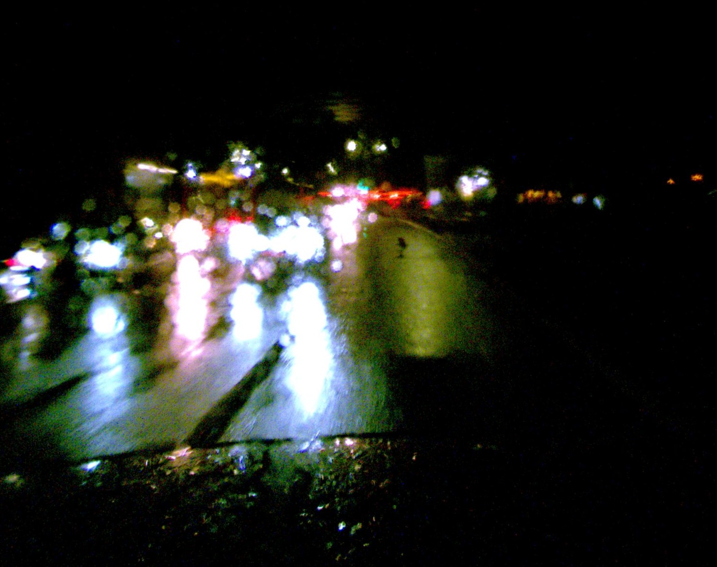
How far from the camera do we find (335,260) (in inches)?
536

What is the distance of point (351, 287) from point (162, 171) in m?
16.4

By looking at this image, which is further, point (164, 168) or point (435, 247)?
point (164, 168)

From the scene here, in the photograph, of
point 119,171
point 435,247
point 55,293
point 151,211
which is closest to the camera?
point 55,293

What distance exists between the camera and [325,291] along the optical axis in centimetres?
897

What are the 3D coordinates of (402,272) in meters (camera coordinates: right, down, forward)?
(1.07, -0.26, 10.67)

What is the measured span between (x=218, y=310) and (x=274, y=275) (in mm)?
2651

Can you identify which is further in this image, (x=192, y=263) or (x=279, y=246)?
(x=192, y=263)

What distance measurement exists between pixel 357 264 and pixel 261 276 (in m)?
2.91

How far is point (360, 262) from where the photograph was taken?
1305 cm

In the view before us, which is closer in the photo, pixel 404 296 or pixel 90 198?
pixel 404 296

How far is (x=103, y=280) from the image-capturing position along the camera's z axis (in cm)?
977

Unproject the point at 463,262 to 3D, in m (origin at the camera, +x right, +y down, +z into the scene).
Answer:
(2.83, -0.56, 11.91)

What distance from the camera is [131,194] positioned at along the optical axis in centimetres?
1971

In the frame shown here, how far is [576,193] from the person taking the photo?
201 feet

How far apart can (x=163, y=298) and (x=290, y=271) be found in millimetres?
2658

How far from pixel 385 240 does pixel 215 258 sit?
6736 mm

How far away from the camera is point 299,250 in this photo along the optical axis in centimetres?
1084

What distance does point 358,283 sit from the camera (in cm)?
981

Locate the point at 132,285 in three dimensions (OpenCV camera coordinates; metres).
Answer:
(-5.01, -0.03, 10.91)

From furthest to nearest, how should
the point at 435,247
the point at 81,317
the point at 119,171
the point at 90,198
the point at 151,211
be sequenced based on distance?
the point at 151,211 > the point at 119,171 > the point at 90,198 > the point at 435,247 > the point at 81,317

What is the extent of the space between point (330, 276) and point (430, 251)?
4887 millimetres

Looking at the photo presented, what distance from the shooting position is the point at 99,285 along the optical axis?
32.0 feet
